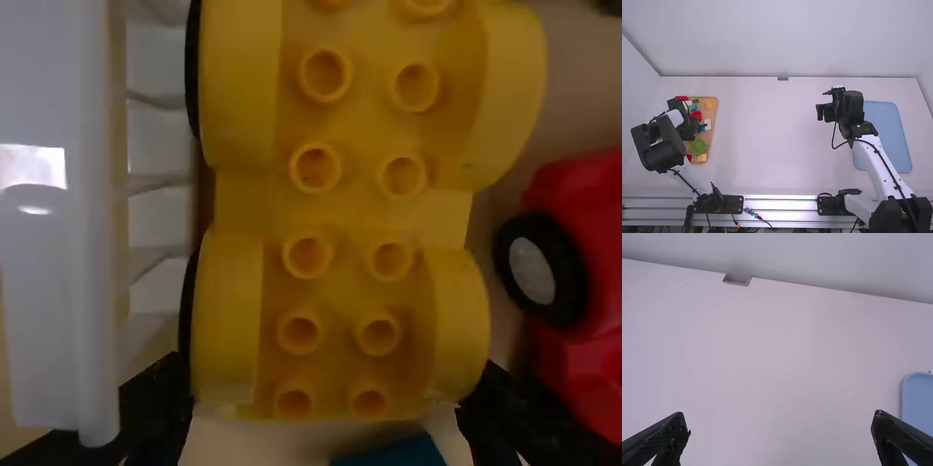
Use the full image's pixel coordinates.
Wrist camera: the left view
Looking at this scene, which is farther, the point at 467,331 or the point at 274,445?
the point at 274,445

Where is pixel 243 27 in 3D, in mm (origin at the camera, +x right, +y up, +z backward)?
(-12, 32, -58)

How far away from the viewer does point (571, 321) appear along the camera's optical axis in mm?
85

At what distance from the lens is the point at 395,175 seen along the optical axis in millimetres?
72

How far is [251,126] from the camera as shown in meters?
0.063

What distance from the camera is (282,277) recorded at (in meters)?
0.075

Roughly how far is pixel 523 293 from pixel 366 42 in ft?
0.234

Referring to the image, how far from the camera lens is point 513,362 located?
0.368 feet

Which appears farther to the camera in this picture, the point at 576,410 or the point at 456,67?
the point at 576,410

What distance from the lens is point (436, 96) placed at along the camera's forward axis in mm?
67

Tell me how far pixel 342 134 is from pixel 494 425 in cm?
6.6

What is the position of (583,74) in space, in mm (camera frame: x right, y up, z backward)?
(68, 42, -96)

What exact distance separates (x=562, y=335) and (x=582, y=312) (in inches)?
0.40

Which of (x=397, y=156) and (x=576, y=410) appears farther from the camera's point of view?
(x=576, y=410)

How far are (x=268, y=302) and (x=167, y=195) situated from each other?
1.49 inches

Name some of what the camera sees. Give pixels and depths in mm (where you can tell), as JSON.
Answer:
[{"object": "red car", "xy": [603, 243], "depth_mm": 77}, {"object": "bumps", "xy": [317, 166], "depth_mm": 69}, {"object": "blue block", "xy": [394, 452]}]

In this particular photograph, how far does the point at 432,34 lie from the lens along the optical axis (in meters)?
0.066

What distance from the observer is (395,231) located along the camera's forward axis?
2.97 inches
